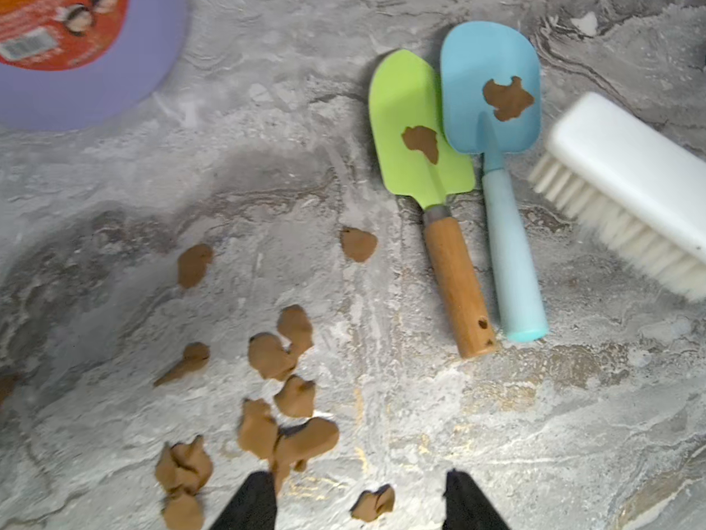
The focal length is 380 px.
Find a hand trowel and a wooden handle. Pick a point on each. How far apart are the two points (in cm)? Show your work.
Hand trowel: pixel (426, 171), depth ≈ 25.1 cm
Wooden handle: pixel (460, 291), depth ≈ 22.1 cm
Offset across the image ≈ 7.5 cm
Depth offset = 25.1 - 22.1 = 3.0 cm
Straight-line distance = √(offset across the image² + depth offset²) = √(7.5² + 3.0²) = 8.1 cm
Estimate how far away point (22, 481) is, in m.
0.20
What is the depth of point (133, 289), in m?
0.22
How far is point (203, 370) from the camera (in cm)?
22.2
